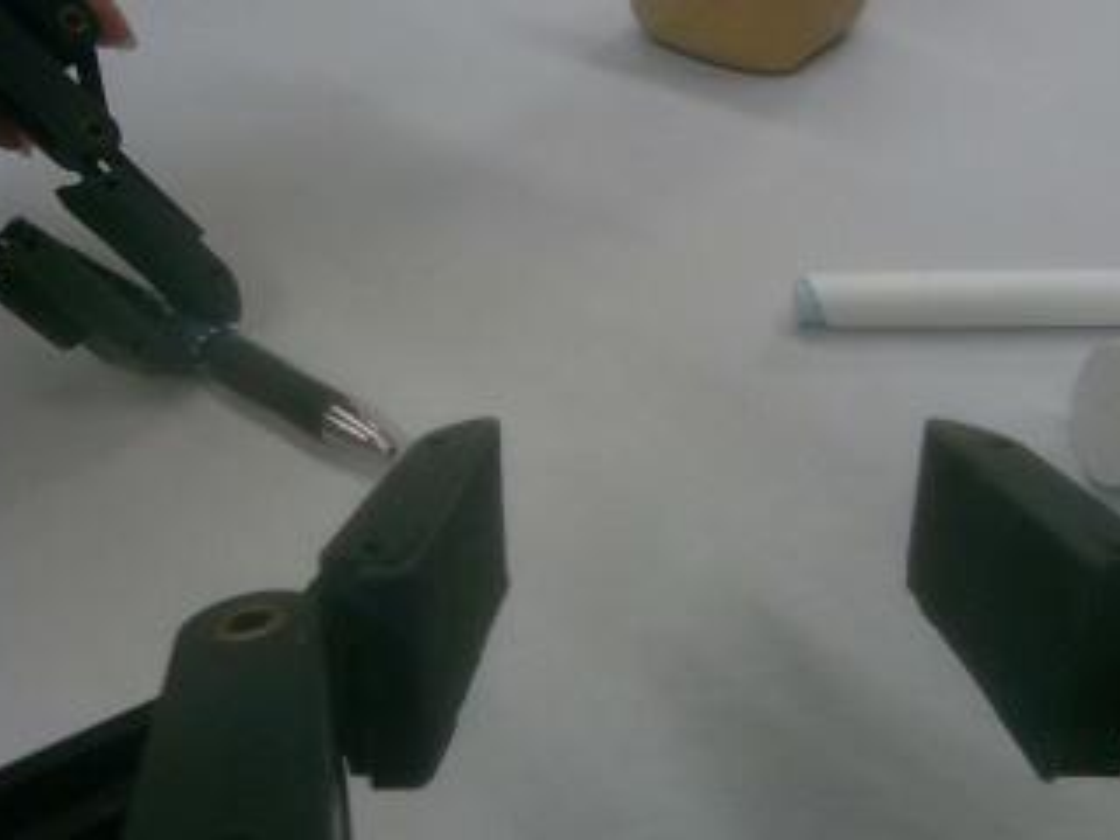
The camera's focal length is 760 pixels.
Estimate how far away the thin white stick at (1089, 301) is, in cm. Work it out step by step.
Actual span ≈ 1.3 cm
Endpoints: (1089, 269), (1090, 325)
Apparent span = √((1090 − 1089)² + (325 − 269)²) = 56 px
Depth = focal length × actual span / apparent span = 760 × 1.3 / 56 = 17.6 cm
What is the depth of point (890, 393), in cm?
16.5
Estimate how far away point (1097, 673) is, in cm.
6.9
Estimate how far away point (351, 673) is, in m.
0.067
